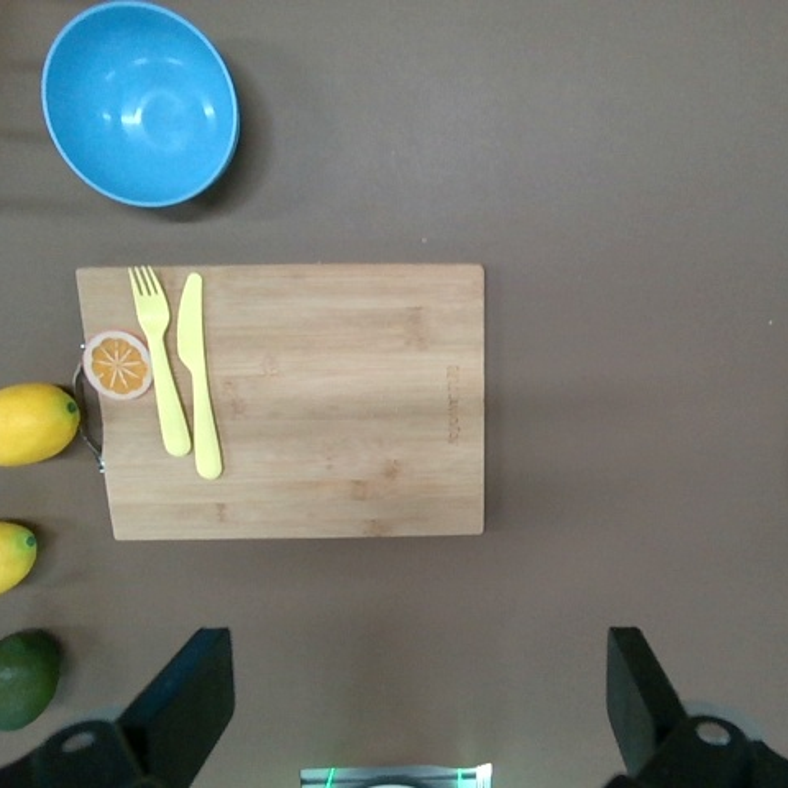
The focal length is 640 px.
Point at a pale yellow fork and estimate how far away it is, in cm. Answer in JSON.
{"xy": [151, 304], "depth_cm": 51.0}
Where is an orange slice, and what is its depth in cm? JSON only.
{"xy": [115, 361], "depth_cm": 52.2}
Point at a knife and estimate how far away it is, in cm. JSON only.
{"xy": [191, 316], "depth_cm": 51.6}
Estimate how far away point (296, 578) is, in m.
0.589
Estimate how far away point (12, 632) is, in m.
0.590
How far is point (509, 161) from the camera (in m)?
0.514
